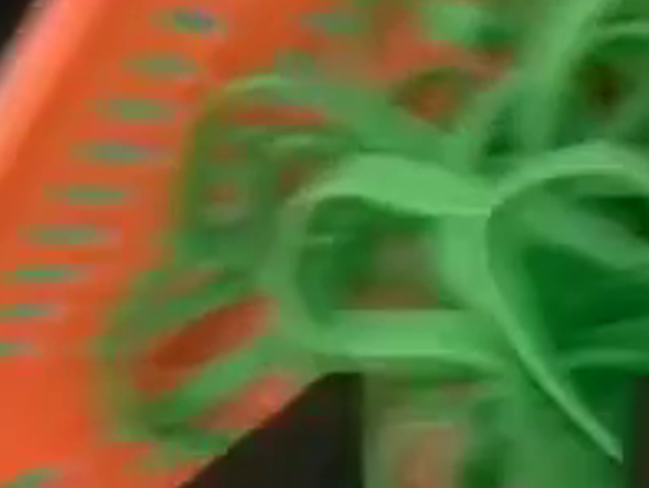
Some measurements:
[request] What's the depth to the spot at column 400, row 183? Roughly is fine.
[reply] approximately 13 cm
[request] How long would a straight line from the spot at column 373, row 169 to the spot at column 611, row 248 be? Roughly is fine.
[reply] approximately 3 cm
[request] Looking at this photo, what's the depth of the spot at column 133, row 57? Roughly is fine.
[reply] approximately 14 cm
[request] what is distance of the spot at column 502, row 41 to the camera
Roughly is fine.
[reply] approximately 14 cm
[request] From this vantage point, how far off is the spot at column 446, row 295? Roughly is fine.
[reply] approximately 14 cm
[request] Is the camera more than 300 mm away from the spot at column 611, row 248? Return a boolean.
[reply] false
